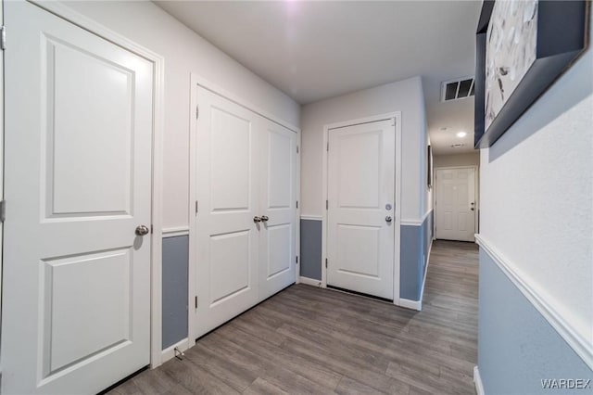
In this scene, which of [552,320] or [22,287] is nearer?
[552,320]

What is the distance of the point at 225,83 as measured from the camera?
6.65 feet

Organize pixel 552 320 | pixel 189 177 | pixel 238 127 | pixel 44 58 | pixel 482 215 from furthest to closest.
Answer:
pixel 238 127, pixel 189 177, pixel 482 215, pixel 44 58, pixel 552 320

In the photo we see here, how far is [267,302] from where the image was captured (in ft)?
8.04

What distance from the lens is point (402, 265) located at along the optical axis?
2.44 metres

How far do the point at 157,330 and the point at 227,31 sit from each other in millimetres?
2217

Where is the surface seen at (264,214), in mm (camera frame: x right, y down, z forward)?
(-347, 186, 2475)

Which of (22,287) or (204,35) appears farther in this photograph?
(204,35)

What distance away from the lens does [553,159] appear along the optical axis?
1.76ft

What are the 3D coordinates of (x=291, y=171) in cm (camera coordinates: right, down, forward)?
(-6, -34, 289)

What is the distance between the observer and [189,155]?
1729 mm

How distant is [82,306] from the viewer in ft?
4.02

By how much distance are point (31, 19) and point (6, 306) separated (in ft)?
4.31

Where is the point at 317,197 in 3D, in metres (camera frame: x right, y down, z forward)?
(0.27, -0.01, 2.98)

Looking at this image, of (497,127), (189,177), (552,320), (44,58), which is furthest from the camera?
(189,177)

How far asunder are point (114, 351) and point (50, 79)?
151cm

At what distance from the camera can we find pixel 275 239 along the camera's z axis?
2.65 metres

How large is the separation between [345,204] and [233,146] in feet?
4.82

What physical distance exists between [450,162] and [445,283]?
4384 mm

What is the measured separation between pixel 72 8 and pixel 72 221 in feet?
3.61

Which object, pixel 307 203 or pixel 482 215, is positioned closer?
pixel 482 215

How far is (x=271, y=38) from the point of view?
182 centimetres

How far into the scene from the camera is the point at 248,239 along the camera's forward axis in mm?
2277
